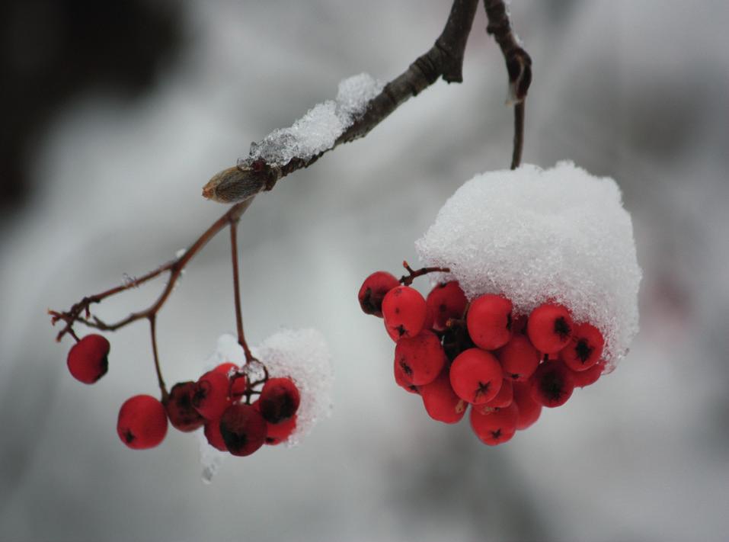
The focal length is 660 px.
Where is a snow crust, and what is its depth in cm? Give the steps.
Pixel: (543, 245)
Edge pixels: (444, 206), (639, 283)
Size in pixels = sqrt((639 - 444)**2 + (283 - 206)**2) = 210 px
Physical size ~ 3.8 cm
Depth = focal length * physical size / size in pixels = 660 * 3.8 / 210 = 11.9 cm
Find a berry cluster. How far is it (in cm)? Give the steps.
Pixel: (482, 352)
Edge pixels: (361, 306), (596, 380)
Size in pixels = sqrt((596 - 361)**2 + (380 - 306)**2) = 246 px
Physical size ~ 4.3 cm
Depth = focal length * physical size / size in pixels = 660 * 4.3 / 246 = 11.5 cm
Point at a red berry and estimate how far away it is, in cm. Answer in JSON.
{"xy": [475, 376], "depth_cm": 11.0}
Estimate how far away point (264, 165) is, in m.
0.105
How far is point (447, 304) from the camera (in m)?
0.122
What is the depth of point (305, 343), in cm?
15.3
